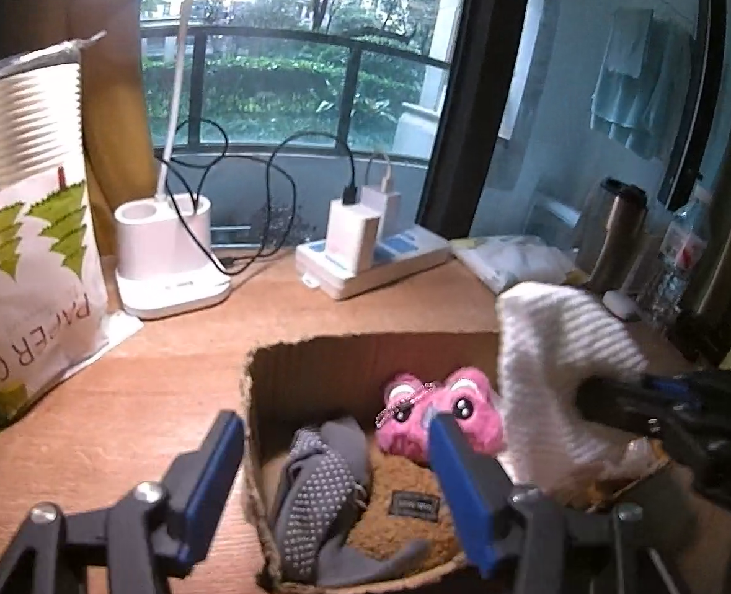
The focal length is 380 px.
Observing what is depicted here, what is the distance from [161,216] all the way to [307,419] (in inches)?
8.54

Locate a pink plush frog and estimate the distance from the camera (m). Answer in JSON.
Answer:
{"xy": [482, 425], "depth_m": 0.192}

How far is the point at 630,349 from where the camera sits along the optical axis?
13.3 centimetres

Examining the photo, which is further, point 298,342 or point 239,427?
point 298,342

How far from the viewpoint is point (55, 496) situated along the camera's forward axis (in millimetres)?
137

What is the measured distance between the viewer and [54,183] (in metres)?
0.159

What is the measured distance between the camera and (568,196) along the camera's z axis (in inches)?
81.88

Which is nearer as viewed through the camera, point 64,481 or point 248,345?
point 64,481

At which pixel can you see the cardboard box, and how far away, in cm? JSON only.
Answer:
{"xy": [373, 353], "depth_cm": 21.6}

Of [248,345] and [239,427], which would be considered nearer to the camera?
[239,427]

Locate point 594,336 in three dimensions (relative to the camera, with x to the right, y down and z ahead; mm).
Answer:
(94, 14, 135)

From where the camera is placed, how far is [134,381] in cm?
22.7

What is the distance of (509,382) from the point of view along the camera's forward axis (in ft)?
0.474

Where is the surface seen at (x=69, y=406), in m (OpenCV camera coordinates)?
(-0.198, 0.071, 0.190)

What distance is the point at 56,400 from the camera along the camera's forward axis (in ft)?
0.623

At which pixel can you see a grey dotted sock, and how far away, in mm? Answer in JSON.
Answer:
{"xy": [317, 501], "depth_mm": 148}

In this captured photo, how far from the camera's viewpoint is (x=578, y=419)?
0.140 m

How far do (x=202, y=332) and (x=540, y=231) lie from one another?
2420mm

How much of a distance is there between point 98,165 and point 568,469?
0.421 m

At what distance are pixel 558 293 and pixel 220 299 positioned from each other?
0.275m
